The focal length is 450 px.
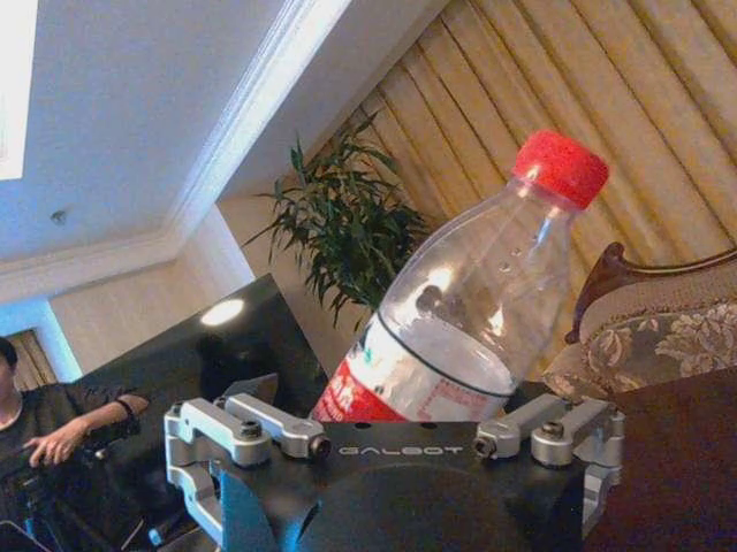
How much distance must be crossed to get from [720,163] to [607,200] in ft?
1.42

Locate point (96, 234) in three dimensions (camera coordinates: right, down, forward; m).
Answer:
(-1.779, -0.301, 2.970)

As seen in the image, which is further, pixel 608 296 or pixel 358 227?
pixel 358 227

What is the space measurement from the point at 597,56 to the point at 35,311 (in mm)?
3557

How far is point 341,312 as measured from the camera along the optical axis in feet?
10.27

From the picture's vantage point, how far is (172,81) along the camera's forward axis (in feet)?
6.74

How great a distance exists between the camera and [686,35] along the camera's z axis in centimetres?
175.7

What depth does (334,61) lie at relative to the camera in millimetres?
2192

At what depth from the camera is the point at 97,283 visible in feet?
9.95

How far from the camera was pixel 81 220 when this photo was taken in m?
2.71

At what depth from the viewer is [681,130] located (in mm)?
1870

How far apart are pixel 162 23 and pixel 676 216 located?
2.29m

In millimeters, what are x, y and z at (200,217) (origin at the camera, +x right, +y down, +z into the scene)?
(-1108, -418, 3056)

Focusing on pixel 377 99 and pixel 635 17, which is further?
pixel 377 99

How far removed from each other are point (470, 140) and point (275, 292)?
54.89 inches

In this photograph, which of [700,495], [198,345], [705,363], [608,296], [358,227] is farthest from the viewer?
[198,345]

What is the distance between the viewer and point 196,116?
7.879ft
